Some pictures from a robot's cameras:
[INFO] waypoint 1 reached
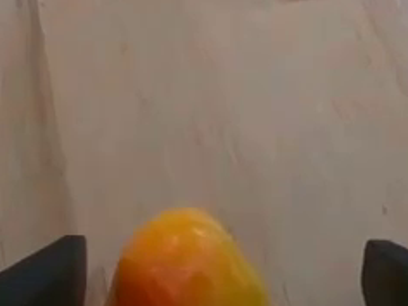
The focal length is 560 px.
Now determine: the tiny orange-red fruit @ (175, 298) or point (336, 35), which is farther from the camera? point (336, 35)
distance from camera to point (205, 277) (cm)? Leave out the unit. 10.5
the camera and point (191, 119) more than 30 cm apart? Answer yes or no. No.
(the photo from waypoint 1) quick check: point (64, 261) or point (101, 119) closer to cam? point (64, 261)
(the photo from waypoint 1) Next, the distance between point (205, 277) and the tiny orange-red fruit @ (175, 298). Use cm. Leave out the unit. 0.7
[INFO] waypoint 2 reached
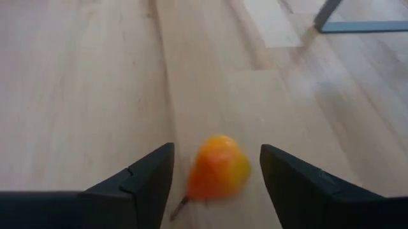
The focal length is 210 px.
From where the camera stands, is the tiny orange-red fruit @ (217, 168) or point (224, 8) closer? tiny orange-red fruit @ (217, 168)
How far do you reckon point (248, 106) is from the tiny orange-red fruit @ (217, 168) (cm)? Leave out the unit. 6.6
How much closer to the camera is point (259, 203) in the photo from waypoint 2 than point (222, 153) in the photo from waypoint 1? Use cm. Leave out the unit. 2.1
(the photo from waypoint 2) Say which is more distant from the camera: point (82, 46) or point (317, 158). point (82, 46)
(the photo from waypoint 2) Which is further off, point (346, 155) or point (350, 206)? point (346, 155)
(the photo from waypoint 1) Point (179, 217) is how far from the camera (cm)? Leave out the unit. 11.6
